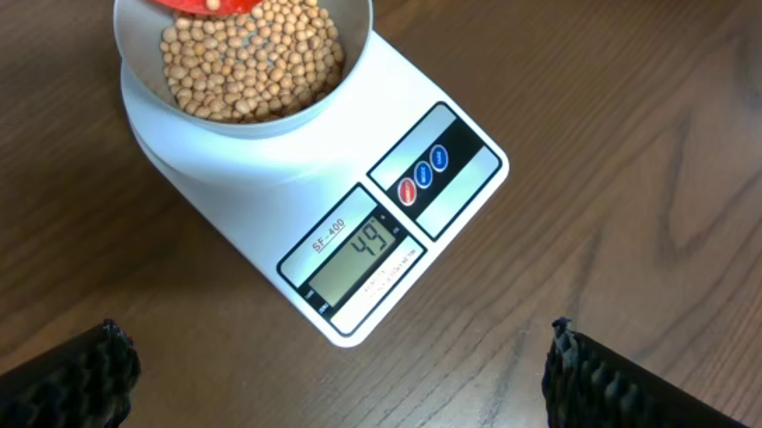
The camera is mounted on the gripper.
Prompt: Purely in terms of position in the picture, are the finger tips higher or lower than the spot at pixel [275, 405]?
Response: higher

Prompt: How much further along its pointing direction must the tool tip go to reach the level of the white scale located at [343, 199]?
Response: 15.9 cm

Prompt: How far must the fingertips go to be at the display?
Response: 16.0 cm

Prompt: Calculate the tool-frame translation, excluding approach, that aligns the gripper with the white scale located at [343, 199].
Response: 0.1 cm to the left, 4.3 cm down

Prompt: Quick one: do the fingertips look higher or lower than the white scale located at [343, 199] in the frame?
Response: lower

